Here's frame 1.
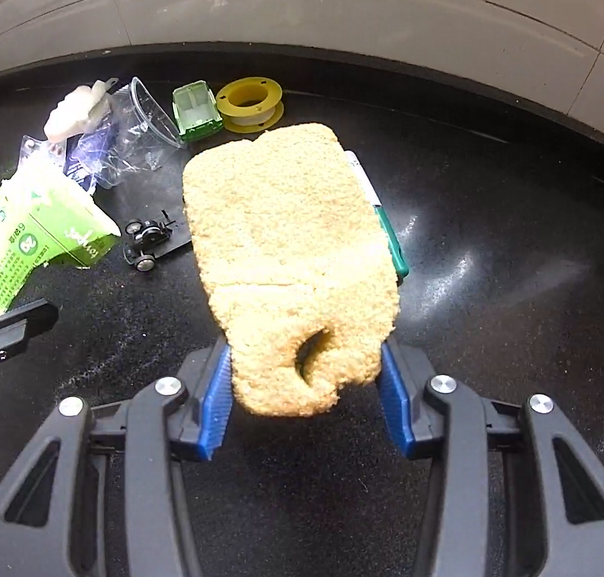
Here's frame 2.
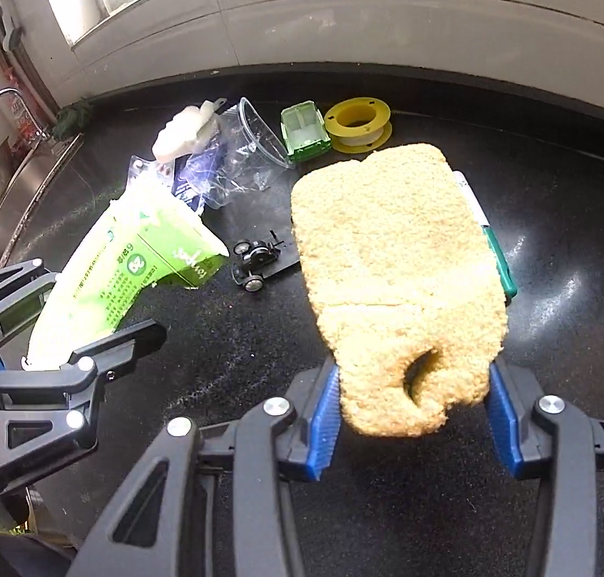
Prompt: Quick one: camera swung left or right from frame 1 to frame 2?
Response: Left

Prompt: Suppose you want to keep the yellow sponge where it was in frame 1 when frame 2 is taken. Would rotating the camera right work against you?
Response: No

